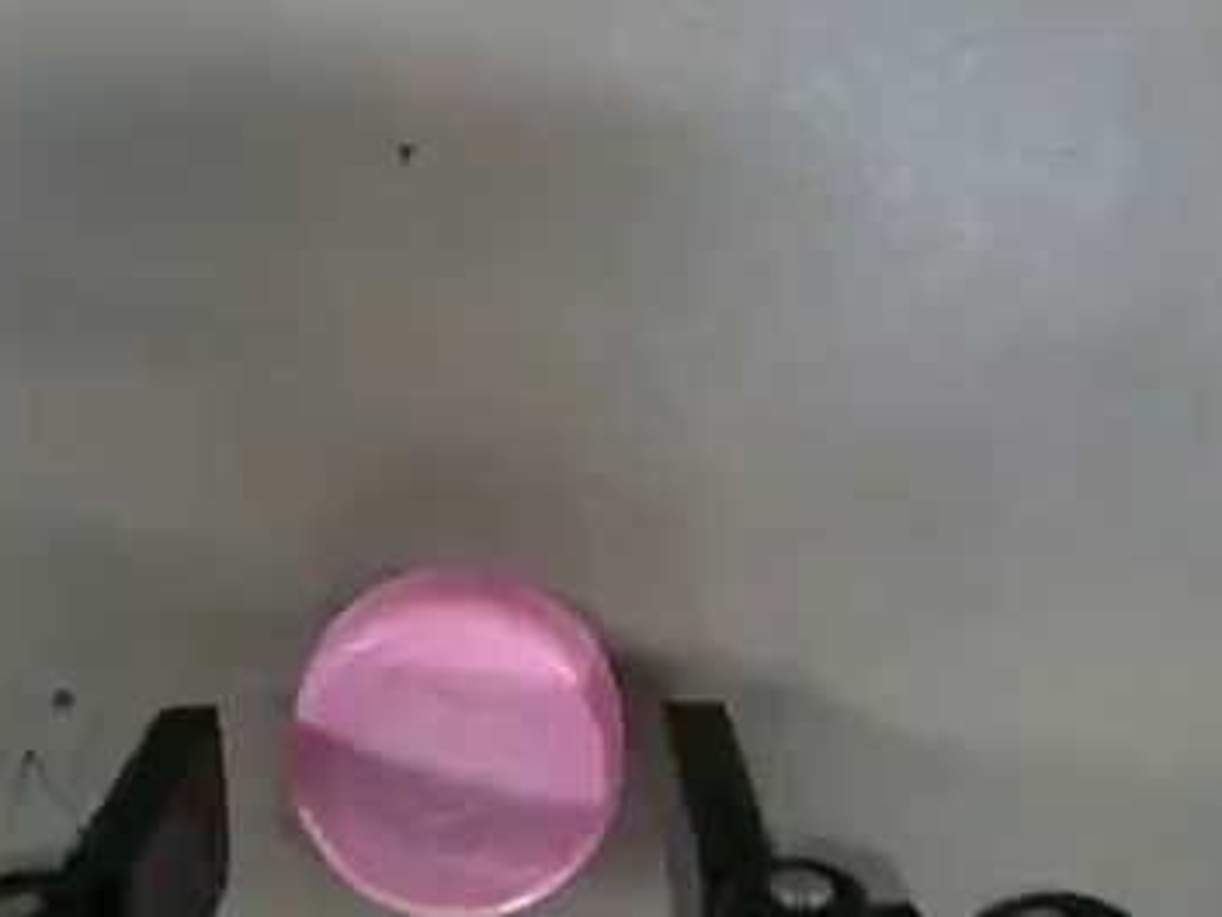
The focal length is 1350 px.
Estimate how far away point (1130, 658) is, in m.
0.157
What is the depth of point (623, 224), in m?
0.155
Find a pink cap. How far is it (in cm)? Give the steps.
Location: (456, 738)
Edge pixels: (292, 731), (624, 764)
Apparent size = √((624 − 292)² + (764 − 731)²) = 334 px
True size ≈ 3.7 cm
Depth = focal length × true size / apparent size = 1350 × 3.7 / 334 = 15.0 cm
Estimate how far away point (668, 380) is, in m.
0.157
